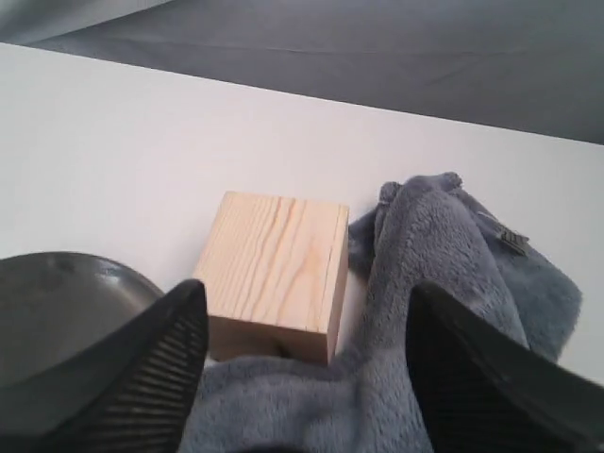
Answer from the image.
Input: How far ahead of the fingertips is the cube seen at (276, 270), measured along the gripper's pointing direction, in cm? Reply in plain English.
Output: Along the gripper's pointing direction, the cube seen at (276, 270) lies ahead of the fingertips by 12 centimetres.
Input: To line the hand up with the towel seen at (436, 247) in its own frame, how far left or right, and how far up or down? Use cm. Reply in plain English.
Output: The in-plane displacement from the gripper axis to the towel seen at (436, 247) amounts to 8 centimetres to the right and 5 centimetres down.
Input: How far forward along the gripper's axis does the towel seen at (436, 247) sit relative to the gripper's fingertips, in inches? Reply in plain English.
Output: To be level with the towel seen at (436, 247), the gripper must still advance 6 inches.
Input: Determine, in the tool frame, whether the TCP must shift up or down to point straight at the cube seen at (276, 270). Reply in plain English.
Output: For pointing at the cube seen at (276, 270), the required vertical shift in the gripper frame is down.
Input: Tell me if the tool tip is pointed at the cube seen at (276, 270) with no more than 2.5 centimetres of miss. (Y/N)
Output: N
